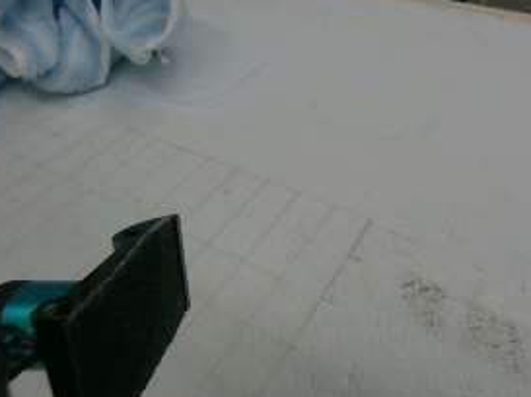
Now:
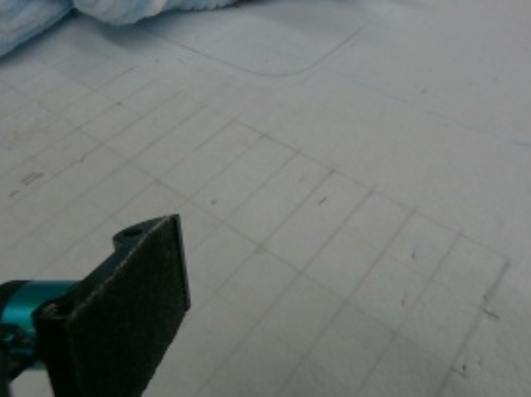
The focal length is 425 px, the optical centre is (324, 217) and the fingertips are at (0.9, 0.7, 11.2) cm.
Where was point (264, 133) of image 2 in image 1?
[181, 147]
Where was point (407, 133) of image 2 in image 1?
[298, 137]
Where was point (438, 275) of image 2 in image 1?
[315, 236]
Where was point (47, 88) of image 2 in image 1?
out of view
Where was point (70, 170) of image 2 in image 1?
[14, 188]
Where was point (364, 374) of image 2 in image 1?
[254, 308]
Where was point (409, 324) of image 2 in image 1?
[291, 271]
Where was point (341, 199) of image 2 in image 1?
[242, 189]
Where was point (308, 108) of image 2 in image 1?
[218, 125]
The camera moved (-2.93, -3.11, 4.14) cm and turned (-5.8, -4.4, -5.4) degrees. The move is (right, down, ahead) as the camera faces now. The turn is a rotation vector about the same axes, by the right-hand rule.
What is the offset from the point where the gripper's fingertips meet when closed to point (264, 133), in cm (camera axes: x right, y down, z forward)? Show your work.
Match in image 1: (181, 147)
Lens distortion: small
Corrected for the turn = (181, 147) rotated by (5.8, 4.4, 5.4) degrees = (223, 92)
Shift in x = 223 - 264 = -41 px
Pixels from centre = 223 - 324 = -101 px
Depth = (focal length * move right - pixels from centre * move ahead) / shift = (425 * (-2.93) - (-101) * 4.14) / (-41) = (-1245.25 - (-418.14)) / (-41) = -827.11 / (-41) = 20.2 cm
Right of the camera = (x - centre x) * depth / focal length = (264 - 324) * 20.2 / 425 = -2.9 cm
Down from the camera = (y - centre y) * depth / focal length = (133 - 217) * 20.2 / 425 = -4.0 cm
Offset = (right, down, depth) - fingertips = (-2.9, -4.0, 20.2) - (0.9, 0.7, 11.2) = (-3.8, -4.7, 9.0) cm
Between the fingers? no
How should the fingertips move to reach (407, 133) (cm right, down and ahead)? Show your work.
Match in image 1: (298, 137)
Lens distortion: small
Corrected for the turn = (298, 137) rotated by (5.8, 4.4, 5.4) degrees = (340, 91)
Shift in x = 340 - 407 = -67 px
Pixels from centre = 340 - 324 = 16 px
Depth = (focal length * move right - pixels from centre * move ahead) / shift = (425 * (-2.93) - 16 * 4.14) / (-67) = (-1245.25 - 66.24) / (-67) = -1311.49 / (-67) = 19.6 cm
Right of the camera = (x - centre x) * depth / focal length = (407 - 324) * 19.6 / 425 = 3.8 cm
Down from the camera = (y - centre y) * depth / focal length = (133 - 217) * 19.6 / 425 = -3.9 cm
Offset = (right, down, depth) - fingertips = (3.8, -3.9, 19.6) - (0.9, 0.7, 11.2) = (2.9, -4.6, 8.4) cm
Between the fingers? no
